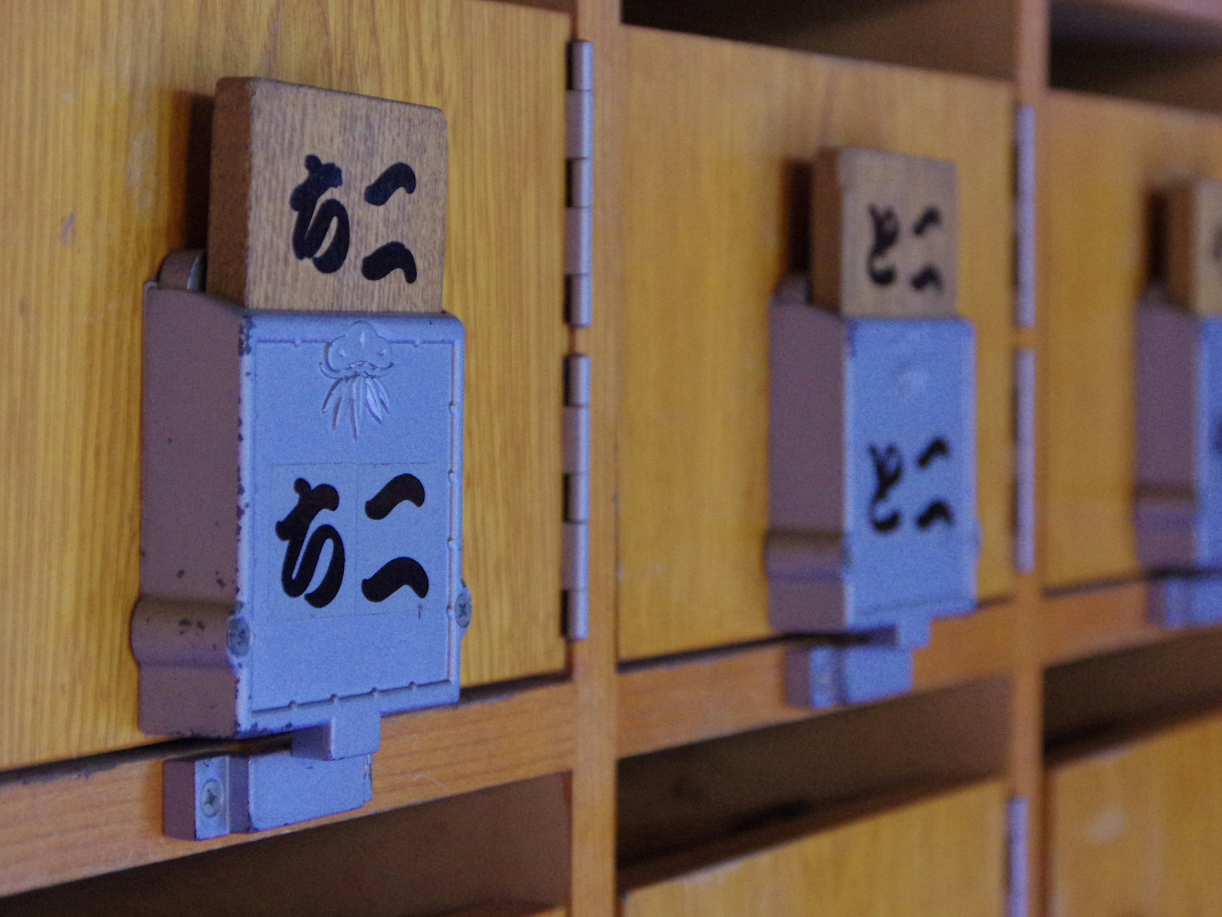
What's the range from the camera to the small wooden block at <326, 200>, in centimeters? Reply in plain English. The distance between the camera and the small wooden block at <326, 200> comes out to 71cm.
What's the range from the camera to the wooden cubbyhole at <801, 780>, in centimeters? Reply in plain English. The distance between the camera and the wooden cubbyhole at <801, 780> comes out to 97cm.
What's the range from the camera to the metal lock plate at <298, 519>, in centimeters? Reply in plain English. The distance between the camera and the metal lock plate at <298, 519> comes out to 70cm.
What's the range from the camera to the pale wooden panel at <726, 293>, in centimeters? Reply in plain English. The distance between the camera and the pale wooden panel at <726, 293> comes out to 84cm.
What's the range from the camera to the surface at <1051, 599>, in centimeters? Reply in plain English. The distance between the camera and the surface at <1051, 599> comes out to 98cm.
